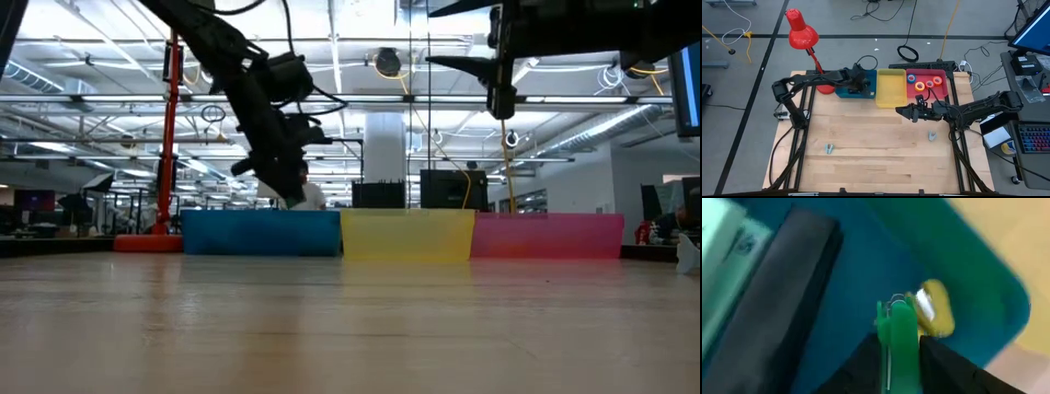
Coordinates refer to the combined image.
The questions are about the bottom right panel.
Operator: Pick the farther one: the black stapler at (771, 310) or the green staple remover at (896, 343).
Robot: I'd go with the black stapler.
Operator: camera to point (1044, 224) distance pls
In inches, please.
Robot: Around 9.0 inches.
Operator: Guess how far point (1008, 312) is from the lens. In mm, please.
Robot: Depth: 151 millimetres.
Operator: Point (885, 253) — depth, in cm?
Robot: It's roughly 20.6 centimetres from the lens.
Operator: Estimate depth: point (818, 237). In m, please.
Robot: Depth: 0.159 metres.
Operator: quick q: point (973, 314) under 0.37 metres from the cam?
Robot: yep
